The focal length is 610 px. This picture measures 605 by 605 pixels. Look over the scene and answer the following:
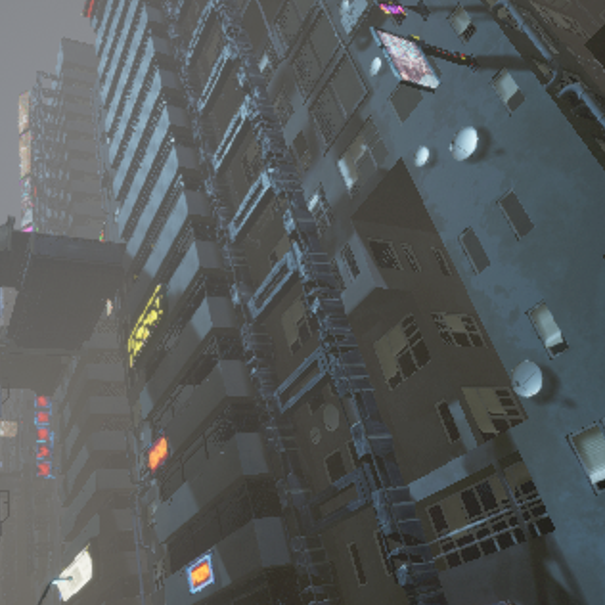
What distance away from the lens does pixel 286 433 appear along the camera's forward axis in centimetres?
2167

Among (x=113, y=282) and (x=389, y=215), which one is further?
(x=113, y=282)

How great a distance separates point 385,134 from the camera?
2094 cm

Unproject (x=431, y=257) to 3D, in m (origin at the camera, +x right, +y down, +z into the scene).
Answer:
(4.54, -1.66, 23.38)

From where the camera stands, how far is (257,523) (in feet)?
66.6

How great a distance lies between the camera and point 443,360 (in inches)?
798

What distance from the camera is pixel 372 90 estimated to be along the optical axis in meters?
21.7

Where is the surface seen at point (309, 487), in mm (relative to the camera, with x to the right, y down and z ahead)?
(82, 6215, 20872)

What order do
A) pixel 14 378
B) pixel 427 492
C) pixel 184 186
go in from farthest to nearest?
pixel 14 378 → pixel 184 186 → pixel 427 492

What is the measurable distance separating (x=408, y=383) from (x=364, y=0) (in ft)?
43.8

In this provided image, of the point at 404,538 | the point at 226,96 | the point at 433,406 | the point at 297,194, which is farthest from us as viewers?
the point at 226,96

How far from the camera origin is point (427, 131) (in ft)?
63.4

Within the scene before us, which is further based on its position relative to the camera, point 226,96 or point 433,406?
point 226,96

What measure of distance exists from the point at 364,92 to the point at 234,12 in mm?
9994

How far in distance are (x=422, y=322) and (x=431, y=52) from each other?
8.38 m

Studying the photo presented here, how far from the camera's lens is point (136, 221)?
113ft

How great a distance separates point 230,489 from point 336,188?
1170cm

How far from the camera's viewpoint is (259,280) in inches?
1076

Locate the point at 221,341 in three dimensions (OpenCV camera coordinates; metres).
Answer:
(-3.40, 1.57, 24.38)

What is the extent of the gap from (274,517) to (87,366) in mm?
32263

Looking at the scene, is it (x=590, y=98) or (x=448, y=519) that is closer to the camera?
(x=590, y=98)

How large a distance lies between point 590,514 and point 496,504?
3.44 meters

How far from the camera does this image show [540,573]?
49.8 feet
